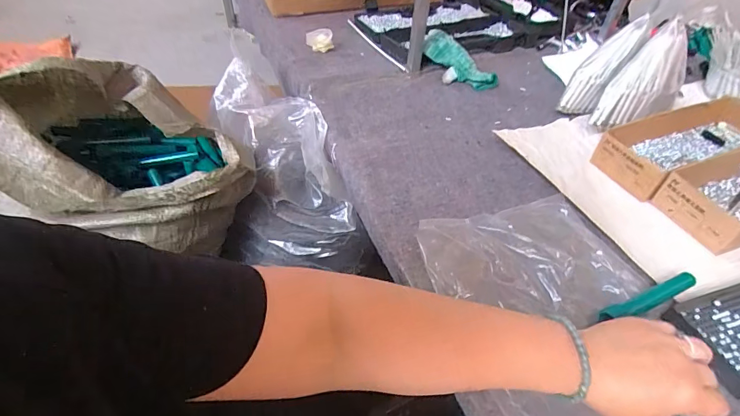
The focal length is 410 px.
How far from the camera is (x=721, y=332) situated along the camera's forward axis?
405mm

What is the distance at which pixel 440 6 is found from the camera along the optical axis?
1067mm

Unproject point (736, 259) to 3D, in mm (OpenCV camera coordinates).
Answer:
(447, 63, 495)

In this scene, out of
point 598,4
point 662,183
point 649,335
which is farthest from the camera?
point 598,4

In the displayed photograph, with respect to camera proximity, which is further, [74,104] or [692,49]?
[692,49]

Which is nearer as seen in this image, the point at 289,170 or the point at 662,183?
the point at 662,183

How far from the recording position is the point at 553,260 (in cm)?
46.0

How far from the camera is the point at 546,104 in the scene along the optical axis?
2.427ft

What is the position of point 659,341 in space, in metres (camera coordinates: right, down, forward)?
(0.225, 0.103, 0.315)

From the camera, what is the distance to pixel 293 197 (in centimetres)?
68.6

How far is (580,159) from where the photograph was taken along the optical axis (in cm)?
61.9

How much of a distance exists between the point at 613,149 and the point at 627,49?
19.3cm

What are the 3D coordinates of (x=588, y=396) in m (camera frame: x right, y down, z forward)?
(0.162, 0.140, 0.300)

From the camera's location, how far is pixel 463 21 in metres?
0.997

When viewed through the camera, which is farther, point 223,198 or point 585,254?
point 223,198

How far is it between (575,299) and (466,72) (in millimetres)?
502

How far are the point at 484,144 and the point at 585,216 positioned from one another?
0.190 metres

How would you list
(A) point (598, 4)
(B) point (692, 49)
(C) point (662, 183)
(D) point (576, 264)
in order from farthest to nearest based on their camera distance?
1. (A) point (598, 4)
2. (B) point (692, 49)
3. (C) point (662, 183)
4. (D) point (576, 264)

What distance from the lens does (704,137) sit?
2.231ft

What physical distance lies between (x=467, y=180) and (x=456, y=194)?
34mm

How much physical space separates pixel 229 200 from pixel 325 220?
0.180 m

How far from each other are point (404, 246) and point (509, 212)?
146 mm

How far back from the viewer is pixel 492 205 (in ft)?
1.796
